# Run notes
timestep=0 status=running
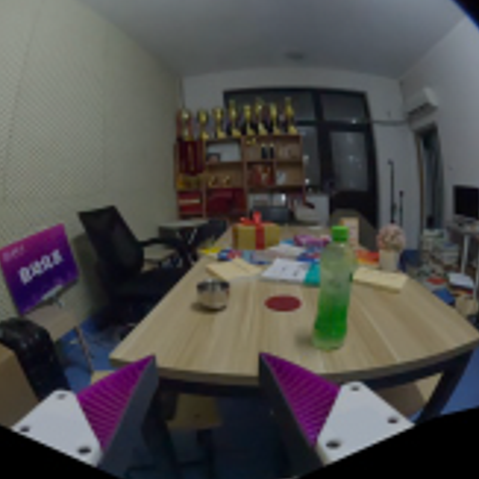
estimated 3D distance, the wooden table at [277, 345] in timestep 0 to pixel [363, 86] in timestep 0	445 cm
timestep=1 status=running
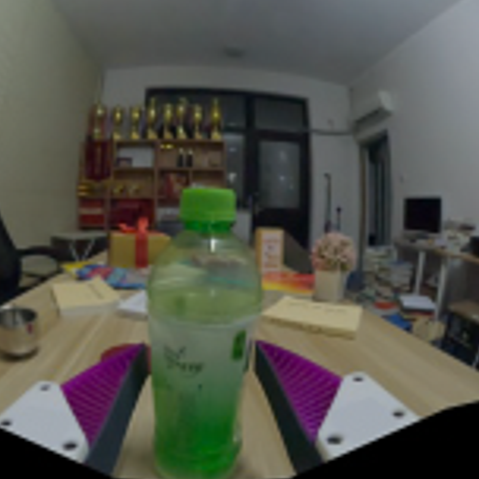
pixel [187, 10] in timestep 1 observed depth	205 cm
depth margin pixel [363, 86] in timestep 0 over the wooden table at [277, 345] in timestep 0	284 cm
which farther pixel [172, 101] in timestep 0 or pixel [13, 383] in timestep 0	pixel [172, 101] in timestep 0
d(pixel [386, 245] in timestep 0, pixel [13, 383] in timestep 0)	148 cm
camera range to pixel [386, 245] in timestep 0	82 cm
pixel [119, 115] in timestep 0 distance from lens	212 cm
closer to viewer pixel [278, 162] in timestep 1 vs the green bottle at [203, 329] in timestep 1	the green bottle at [203, 329] in timestep 1
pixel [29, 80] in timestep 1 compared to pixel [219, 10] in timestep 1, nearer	pixel [29, 80] in timestep 1
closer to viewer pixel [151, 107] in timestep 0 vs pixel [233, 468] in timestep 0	pixel [233, 468] in timestep 0
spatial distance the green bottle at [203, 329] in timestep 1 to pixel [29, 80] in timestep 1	265 cm
